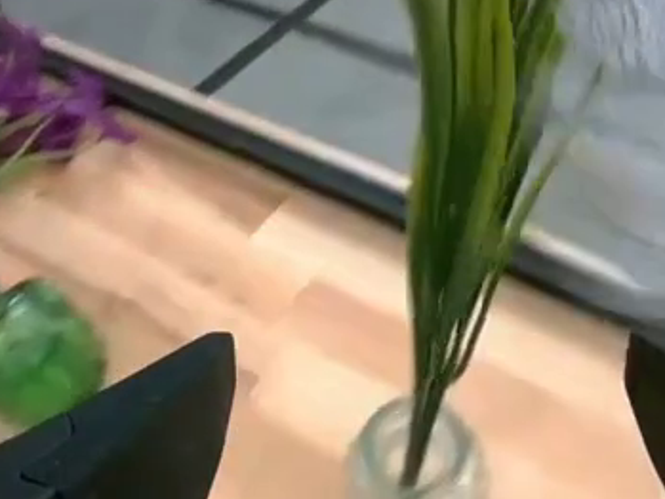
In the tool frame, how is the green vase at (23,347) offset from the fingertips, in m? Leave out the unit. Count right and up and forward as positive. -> -0.189, -0.090, 0.170
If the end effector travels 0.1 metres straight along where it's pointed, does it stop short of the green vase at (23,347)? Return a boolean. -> true
